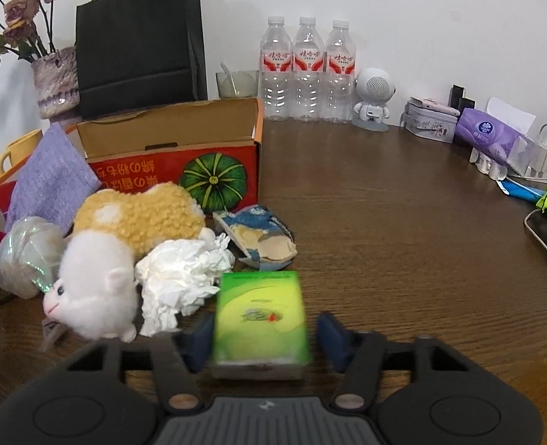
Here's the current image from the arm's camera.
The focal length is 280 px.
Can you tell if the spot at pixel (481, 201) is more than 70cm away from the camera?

Nope.

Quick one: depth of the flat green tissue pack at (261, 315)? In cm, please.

Approximately 13.4cm.

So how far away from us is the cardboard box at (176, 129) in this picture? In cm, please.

Approximately 42.8cm.

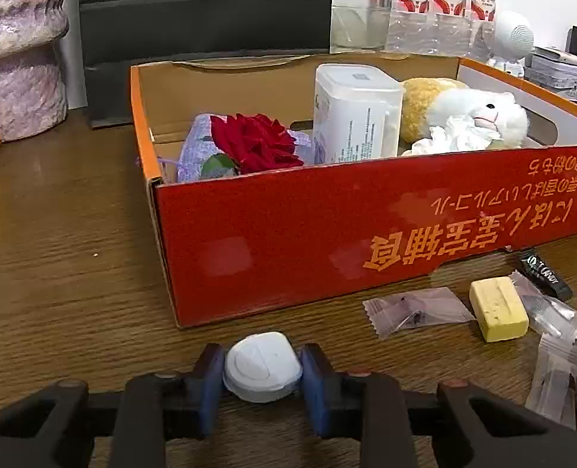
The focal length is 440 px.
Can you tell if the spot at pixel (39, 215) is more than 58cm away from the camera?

Nope.

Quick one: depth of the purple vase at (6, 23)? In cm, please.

Approximately 32.2cm.

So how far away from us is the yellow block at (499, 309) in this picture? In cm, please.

Approximately 18.7cm.

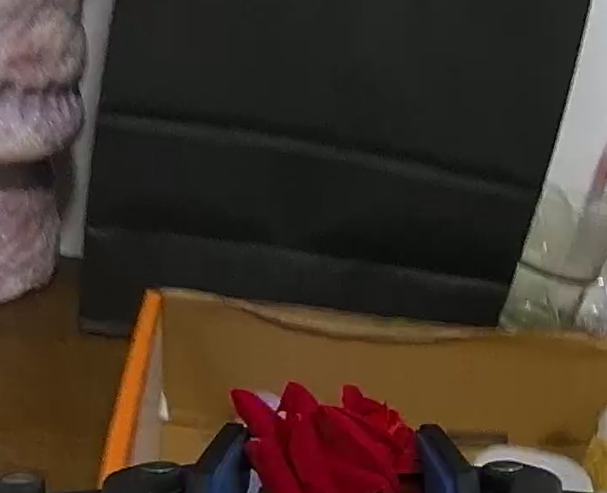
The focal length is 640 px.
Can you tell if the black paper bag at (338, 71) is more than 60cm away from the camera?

Nope.

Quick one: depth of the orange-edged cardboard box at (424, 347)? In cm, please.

Approximately 30.0cm.

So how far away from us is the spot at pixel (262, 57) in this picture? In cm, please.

Approximately 32.9cm.

